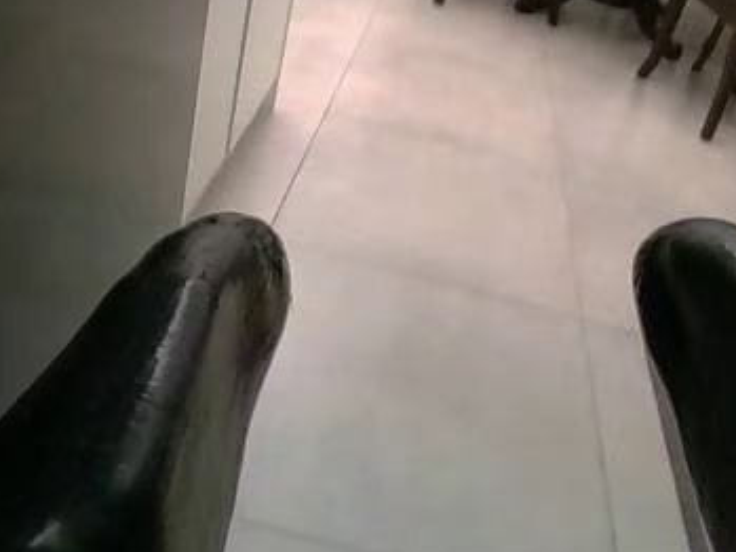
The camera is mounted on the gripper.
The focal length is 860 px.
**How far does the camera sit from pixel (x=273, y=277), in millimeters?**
Roughly 94 mm

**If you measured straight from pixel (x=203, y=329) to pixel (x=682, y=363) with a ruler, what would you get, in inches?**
Roughly 2.0 in

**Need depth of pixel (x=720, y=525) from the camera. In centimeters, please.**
Roughly 8.3 cm

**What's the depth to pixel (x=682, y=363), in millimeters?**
Roughly 91 mm

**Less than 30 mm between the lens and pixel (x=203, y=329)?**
No

